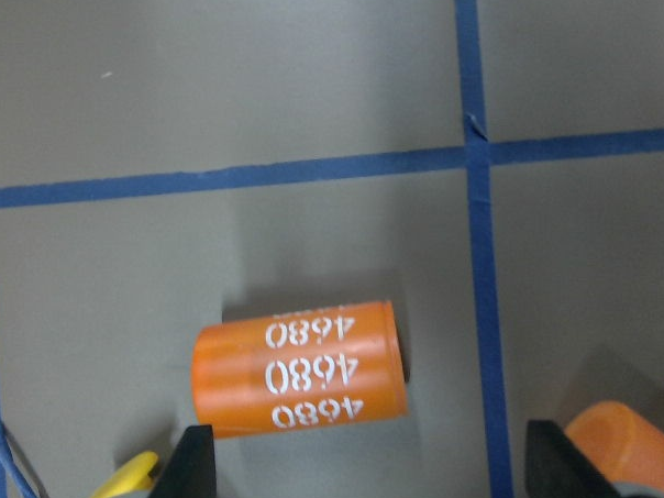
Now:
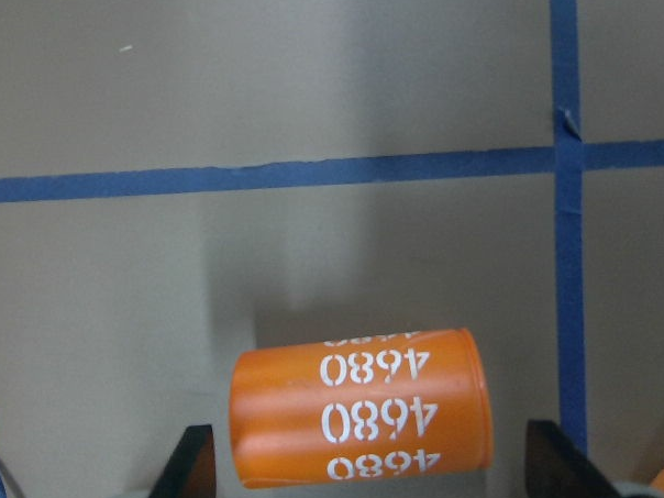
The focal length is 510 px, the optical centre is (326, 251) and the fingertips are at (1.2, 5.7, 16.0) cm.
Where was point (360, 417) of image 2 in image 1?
[296, 371]
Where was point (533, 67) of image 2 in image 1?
[445, 80]
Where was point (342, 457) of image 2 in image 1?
[283, 406]
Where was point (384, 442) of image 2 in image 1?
[316, 392]
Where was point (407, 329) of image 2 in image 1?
[342, 302]
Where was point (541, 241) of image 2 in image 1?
[457, 226]
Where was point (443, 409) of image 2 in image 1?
[363, 363]
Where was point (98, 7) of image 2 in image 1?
[83, 41]
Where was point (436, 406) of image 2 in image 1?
[357, 360]
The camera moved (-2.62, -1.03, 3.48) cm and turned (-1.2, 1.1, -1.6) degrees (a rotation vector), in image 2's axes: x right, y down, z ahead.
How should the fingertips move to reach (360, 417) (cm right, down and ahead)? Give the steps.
Match in image 1: (296, 371)
Lens distortion: small
Without the rotation = (296, 371) rotated by (1.2, -1.1, 1.6) degrees = (283, 359)
Disparity in x = 283 - 360 = -77 px
Pixels from centre = 283 - 326 = -43 px
Depth = (focal length * move right - pixels from centre * move ahead) / disparity = (510 * (-2.62) - (-43) * 3.48) / (-77) = (-1336.2 - (-149.64)) / (-77) = -1186.56 / (-77) = 15.4 cm
Right of the camera = (x - centre x) * depth / focal length = (360 - 326) * 15.4 / 510 = 1.0 cm
Down from the camera = (y - centre y) * depth / focal length = (417 - 251) * 15.4 / 510 = 5.0 cm
From the fingertips = (right, down, depth) - fingertips = (1.0, 5.0, 15.4) - (1.2, 5.7, 16.0) = (-0.2, -0.7, -0.6) cm
Between the fingers? yes
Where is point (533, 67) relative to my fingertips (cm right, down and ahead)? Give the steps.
Match in image 1: (445, 80)
Lens distortion: small
Without the rotation = (445, 80) rotated by (1.2, -1.1, 1.6) degrees = (440, 72)
Disparity in x = 440 - 533 = -93 px
Pixels from centre = 440 - 326 = 114 px
Depth = (focal length * move right - pixels from centre * move ahead) / disparity = (510 * (-2.62) - 114 * 3.48) / (-93) = (-1336.2 - 396.72) / (-93) = -1732.92 / (-93) = 18.6 cm
Right of the camera = (x - centre x) * depth / focal length = (533 - 326) * 18.6 / 510 = 7.5 cm
Down from the camera = (y - centre y) * depth / focal length = (67 - 251) * 18.6 / 510 = -6.7 cm
From the fingertips = (right, down, depth) - fingertips = (7.5, -6.7, 18.6) - (1.2, 5.7, 16.0) = (6.3, -12.4, 2.6) cm
Between the fingers? no
